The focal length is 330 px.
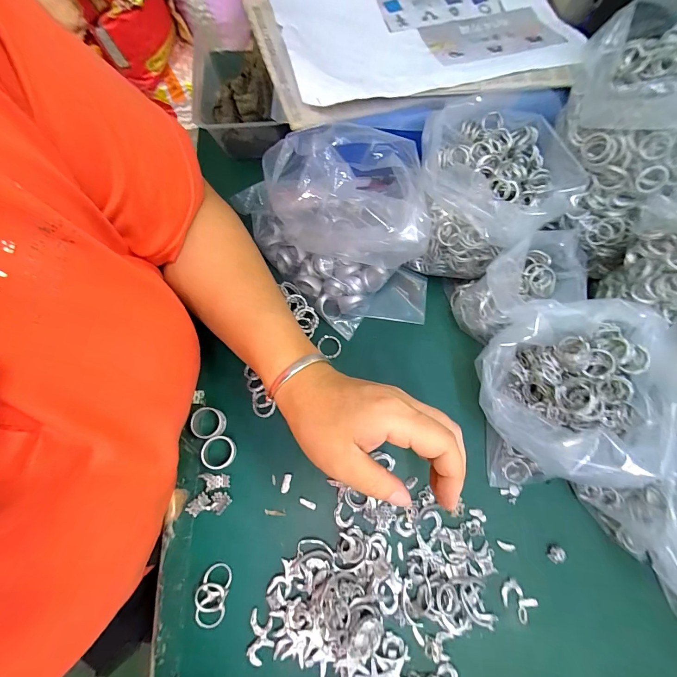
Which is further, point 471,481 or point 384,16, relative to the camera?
point 384,16

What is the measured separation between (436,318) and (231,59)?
1.581 feet

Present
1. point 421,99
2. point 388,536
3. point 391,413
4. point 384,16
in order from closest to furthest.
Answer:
point 391,413, point 388,536, point 421,99, point 384,16

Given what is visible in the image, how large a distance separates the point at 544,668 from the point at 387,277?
0.357 meters

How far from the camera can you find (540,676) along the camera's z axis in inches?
10.16

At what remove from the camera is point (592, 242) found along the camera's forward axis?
31.9 centimetres

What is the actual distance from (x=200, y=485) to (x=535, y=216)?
0.365 meters

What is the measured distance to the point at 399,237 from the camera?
266 millimetres

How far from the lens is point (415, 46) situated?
1.120ft

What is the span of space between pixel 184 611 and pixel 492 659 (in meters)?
0.251

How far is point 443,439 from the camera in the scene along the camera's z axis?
187mm

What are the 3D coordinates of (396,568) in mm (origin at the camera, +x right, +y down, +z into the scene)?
(49, 194, 274)

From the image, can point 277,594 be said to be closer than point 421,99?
Yes

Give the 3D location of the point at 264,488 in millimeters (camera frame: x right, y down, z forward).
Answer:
(-67, 136, 295)

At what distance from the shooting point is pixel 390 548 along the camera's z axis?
0.915 ft

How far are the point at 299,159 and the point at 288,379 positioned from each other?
23.6cm

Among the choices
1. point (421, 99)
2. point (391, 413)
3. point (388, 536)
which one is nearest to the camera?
point (391, 413)

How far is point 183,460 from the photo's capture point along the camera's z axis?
29.5 centimetres

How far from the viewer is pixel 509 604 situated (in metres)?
0.271

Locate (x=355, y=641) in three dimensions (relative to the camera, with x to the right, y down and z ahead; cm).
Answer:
(1.3, 23.2, 24.9)

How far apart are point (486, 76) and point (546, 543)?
437mm

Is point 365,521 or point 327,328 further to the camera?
point 327,328

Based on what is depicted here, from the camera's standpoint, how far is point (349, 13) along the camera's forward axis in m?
0.358
